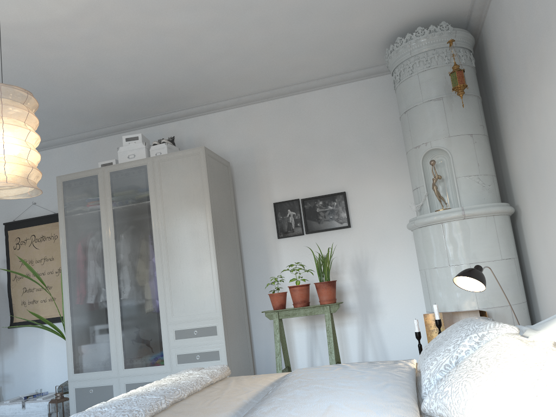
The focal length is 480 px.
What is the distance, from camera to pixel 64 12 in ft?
9.96

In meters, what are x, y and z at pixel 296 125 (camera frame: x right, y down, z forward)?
(0.17, -0.87, 4.58)

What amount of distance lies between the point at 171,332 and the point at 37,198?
8.16 ft

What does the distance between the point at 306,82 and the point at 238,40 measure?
104cm

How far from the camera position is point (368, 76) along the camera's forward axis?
4.44 meters

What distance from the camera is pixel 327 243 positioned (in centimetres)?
438

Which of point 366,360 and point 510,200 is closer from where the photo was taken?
point 510,200

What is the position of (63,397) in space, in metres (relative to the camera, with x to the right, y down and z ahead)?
(-1.87, 1.57, 4.20)

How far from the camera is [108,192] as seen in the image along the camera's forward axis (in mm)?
4158

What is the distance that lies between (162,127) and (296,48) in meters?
1.77

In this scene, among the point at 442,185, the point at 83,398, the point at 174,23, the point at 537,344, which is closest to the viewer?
the point at 537,344

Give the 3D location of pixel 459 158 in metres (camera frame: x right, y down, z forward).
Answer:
(1.31, -0.42, 3.49)

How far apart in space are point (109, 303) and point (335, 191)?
7.21 ft

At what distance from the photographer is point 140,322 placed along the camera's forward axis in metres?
6.51

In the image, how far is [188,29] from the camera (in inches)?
134

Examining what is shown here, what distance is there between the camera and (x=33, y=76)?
3.79 metres

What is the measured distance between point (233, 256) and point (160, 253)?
65 cm

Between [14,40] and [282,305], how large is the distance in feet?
8.94

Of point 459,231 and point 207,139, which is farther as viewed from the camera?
point 207,139

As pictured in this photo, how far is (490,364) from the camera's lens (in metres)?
1.21

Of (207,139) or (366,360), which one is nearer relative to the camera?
(366,360)

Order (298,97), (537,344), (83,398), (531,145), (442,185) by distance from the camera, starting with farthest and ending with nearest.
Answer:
(298,97) > (83,398) > (442,185) > (531,145) > (537,344)

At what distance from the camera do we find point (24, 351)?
5049mm
